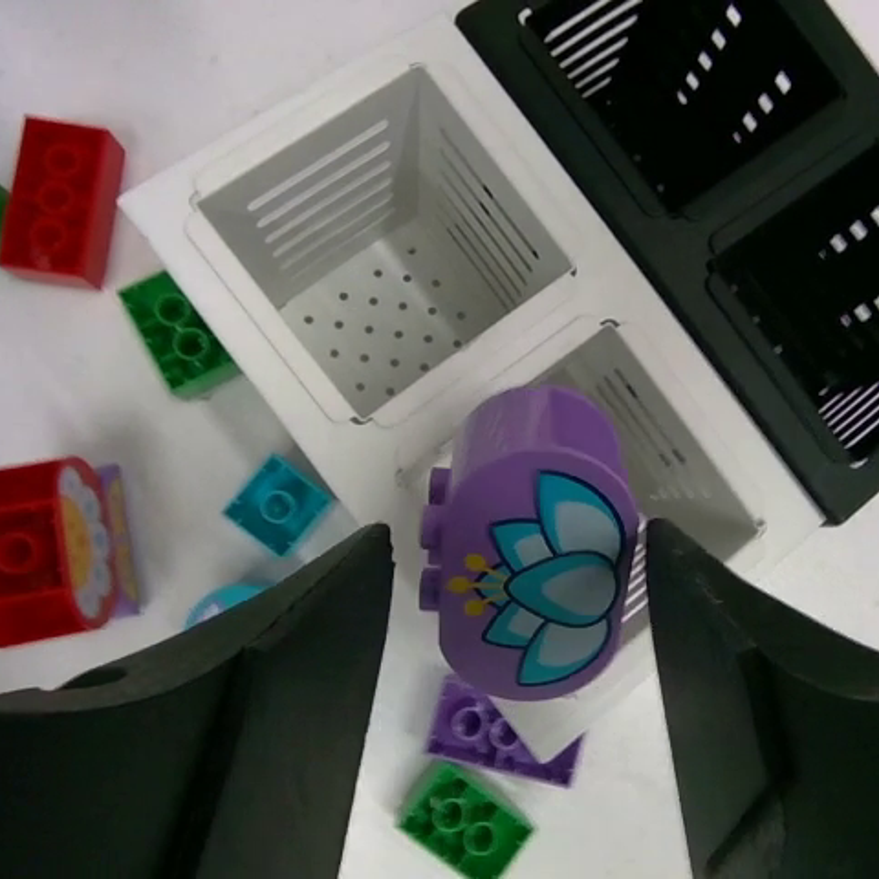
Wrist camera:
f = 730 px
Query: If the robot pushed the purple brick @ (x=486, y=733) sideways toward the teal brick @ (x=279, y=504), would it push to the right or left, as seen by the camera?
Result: left
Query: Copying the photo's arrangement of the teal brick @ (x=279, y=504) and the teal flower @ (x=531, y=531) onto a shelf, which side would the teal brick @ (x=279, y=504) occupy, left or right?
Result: left
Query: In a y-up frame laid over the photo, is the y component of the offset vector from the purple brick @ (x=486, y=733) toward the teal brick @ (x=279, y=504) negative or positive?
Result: positive
